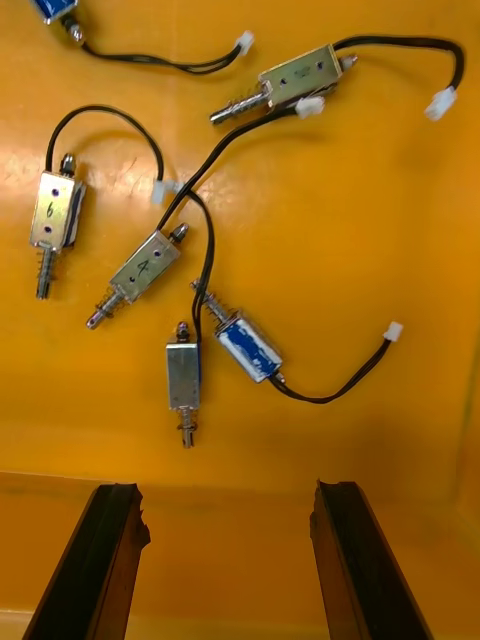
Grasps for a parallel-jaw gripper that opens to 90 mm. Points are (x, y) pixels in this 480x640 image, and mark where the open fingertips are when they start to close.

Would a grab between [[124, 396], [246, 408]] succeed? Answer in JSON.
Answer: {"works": true}

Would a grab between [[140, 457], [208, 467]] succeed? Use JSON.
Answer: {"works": false, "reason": "misses"}

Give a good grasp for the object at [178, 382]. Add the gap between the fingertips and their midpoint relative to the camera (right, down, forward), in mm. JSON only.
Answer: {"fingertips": [[146, 383], [223, 384]], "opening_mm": 35, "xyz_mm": [-21, 34, 180]}

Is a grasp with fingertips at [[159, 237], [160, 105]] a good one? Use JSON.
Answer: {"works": false, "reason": "blocked"}

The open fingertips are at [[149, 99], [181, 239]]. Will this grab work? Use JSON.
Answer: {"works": false, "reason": "blocked"}

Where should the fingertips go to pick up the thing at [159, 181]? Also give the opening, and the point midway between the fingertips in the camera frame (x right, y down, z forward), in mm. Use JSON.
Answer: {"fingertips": [[126, 174], [194, 160]], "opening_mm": 29, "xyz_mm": [-29, -60, 163]}

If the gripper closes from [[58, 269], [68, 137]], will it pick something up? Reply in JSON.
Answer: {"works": false, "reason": "too_narrow"}

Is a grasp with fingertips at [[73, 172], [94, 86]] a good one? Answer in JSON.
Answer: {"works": false, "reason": "finger_hits_object"}

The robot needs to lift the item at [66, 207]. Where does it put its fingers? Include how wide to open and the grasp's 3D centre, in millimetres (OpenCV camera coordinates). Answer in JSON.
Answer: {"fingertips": [[23, 201], [108, 219]], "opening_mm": 37, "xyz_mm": [-70, -42, 166]}

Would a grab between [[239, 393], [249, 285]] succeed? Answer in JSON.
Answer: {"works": true}

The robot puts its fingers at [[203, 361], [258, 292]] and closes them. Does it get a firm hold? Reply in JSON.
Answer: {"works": false, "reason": "blocked"}

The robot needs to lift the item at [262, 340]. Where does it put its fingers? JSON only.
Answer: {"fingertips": [[223, 380], [286, 321]]}

